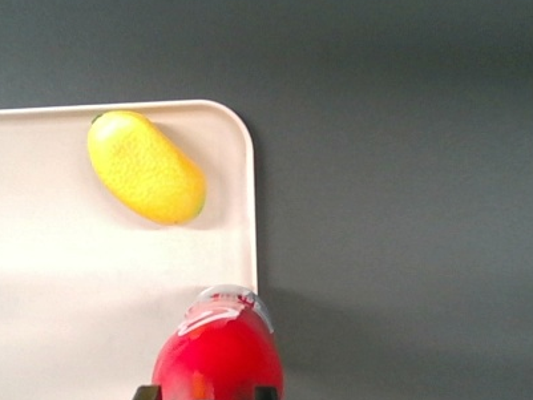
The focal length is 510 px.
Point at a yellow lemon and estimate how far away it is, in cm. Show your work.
Pixel: (138, 164)
Edge pixels: (94, 121), (193, 217)
Size in pixels = sqrt((193 - 94)^2 + (217 - 121)^2) = 138 px
Real size ≈ 8.3 cm
Distance from the camera = focal length * real size / size in pixels = 510 * 8.3 / 138 = 30.7 cm
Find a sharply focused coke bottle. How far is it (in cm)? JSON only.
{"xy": [218, 356], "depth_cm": 17.4}
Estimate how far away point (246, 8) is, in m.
0.334
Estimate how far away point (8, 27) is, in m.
0.344
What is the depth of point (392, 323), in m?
0.343
